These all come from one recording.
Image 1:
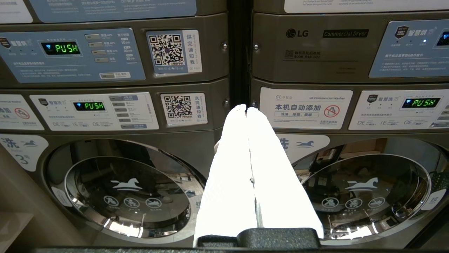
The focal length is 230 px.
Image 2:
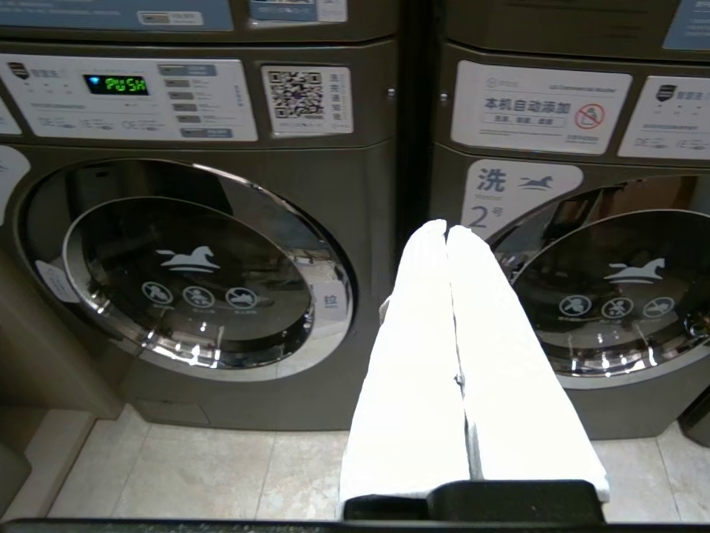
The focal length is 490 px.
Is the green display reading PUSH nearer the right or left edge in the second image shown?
Left.
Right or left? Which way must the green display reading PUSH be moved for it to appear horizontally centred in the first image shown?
Right.
